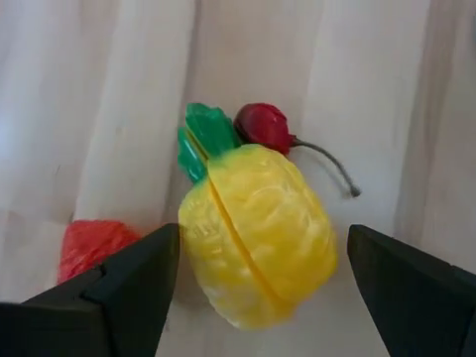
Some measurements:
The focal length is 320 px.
Getting the TCP in line with the yellow toy pineapple takes 0.4 cm left and 1.0 cm up.
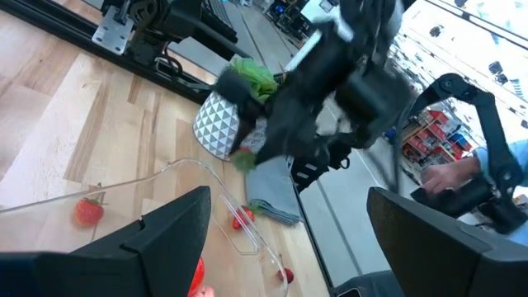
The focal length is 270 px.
Getting the TCP in line with the red fruit at (88, 211) takes 19.6 cm left and 9.8 cm down.
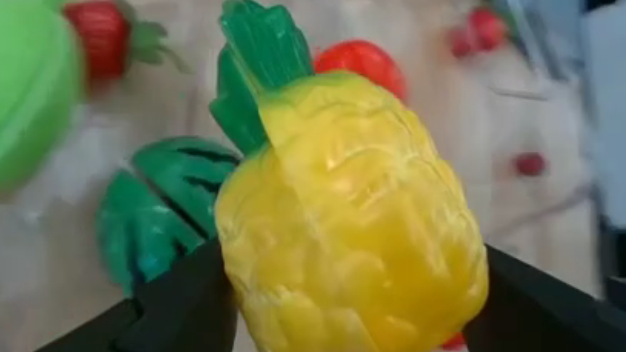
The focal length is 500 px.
Getting the TCP in line with the red fruit at (354, 56) takes 1.7 cm right and 2.5 cm up.
